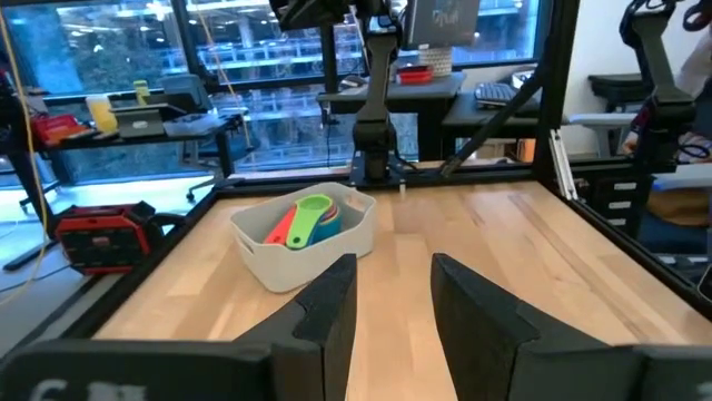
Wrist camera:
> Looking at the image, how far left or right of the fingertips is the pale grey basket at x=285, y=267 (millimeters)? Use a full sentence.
The lateral move that lines the hand up with the pale grey basket at x=285, y=267 is 109 mm to the left.
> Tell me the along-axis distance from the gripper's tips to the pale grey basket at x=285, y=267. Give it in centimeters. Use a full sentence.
Looking down the gripper's axis, the fingertips are behind the pale grey basket at x=285, y=267 by 32.0 cm.
